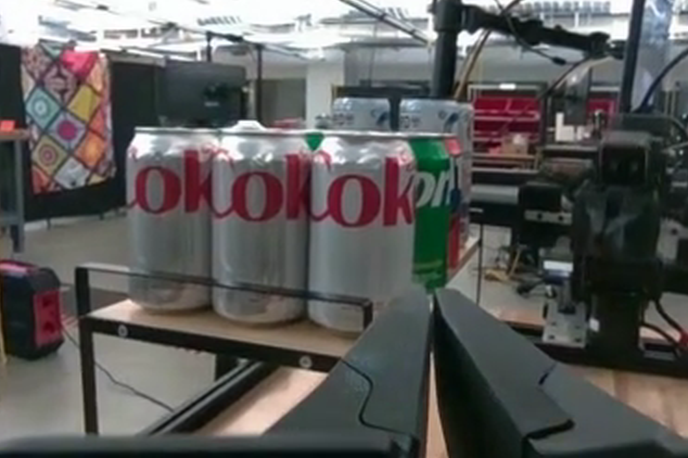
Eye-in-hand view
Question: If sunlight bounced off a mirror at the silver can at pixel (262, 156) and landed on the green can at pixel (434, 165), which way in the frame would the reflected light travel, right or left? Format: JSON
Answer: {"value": "right"}

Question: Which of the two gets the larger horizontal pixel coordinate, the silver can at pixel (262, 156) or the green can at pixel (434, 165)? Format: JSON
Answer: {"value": "the green can"}

